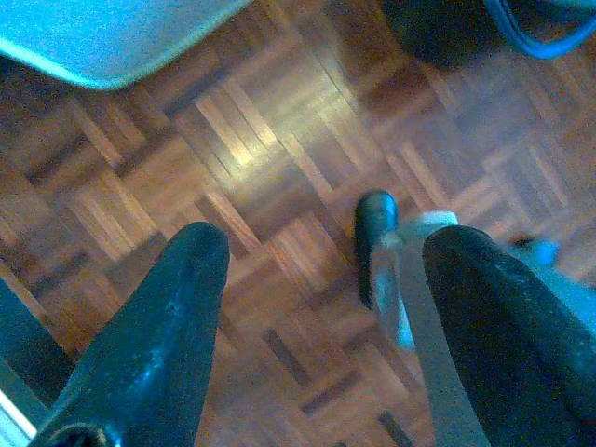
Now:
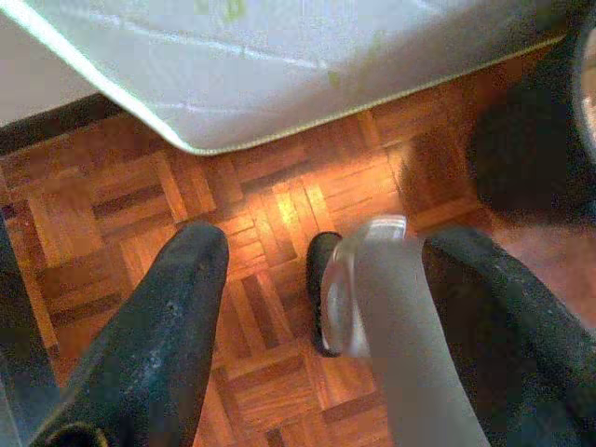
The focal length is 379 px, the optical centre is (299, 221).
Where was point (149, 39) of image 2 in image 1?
out of view
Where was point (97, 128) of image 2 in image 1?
out of view
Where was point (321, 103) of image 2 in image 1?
out of view
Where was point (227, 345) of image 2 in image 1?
hidden
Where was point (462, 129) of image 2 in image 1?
out of view
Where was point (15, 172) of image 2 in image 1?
out of view
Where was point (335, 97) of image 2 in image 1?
out of view
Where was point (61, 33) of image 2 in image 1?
out of view
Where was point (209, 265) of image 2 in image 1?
on the gripper
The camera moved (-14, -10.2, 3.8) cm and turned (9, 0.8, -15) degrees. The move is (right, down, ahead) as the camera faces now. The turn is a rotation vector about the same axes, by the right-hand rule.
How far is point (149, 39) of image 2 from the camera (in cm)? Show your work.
Same point in image 1: out of view, so can't triangulate
Estimated depth ≈ 27.0 cm
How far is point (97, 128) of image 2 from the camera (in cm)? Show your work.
Same point in image 1: out of view, so can't triangulate
Estimated depth ≈ 63.8 cm
